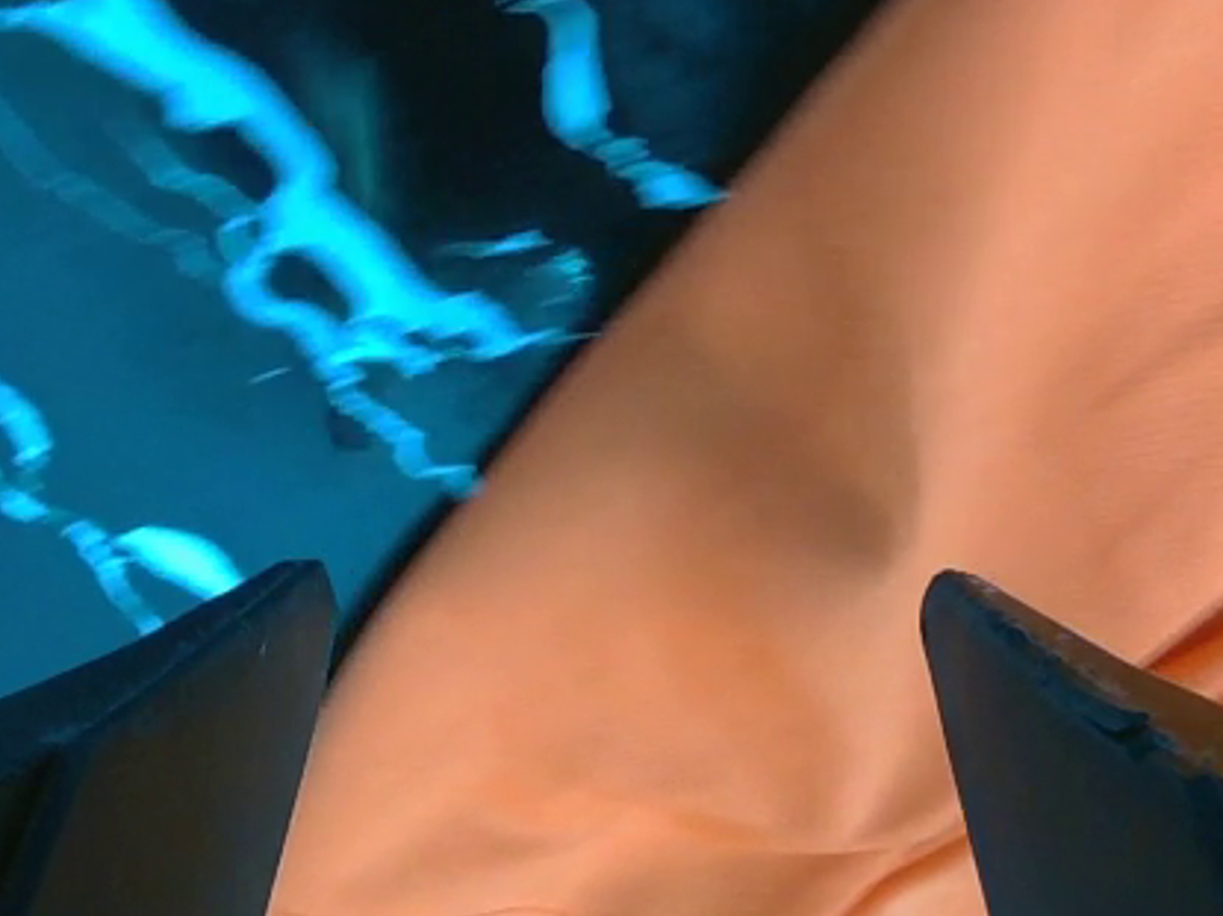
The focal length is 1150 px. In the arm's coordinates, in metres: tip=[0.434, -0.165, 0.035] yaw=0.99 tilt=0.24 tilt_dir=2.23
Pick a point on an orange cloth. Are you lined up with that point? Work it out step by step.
Orange cloth: at (1144, 293)
Spot straight below the gripper: (618, 512)
Error right in the image ≈ 0.065 m
Error up in the image ≈ 0.036 m
Image right, in the arm's axes = (cos(yaw), sin(yaw)) = (cos(0.99), sin(0.99)) = (0.549, 0.836)
Image up, in the arm's axes = (-sin(yaw), cos(yaw)) = (-0.836, 0.549)
Move = error right · image right + error up · image up = 0.065 · (0.549, 0.836) + 0.036 · (-0.836, 0.549) = (0.006, 0.074) m
New position = tip + move = (0.434, -0.165) + (0.006, 0.074) = (0.440, -0.091) m
Distance to move = √(0.006² + 0.074²) = 0.074 m
Lined up (within 0.02 m)? 0.074 ≥ 0.02, so no
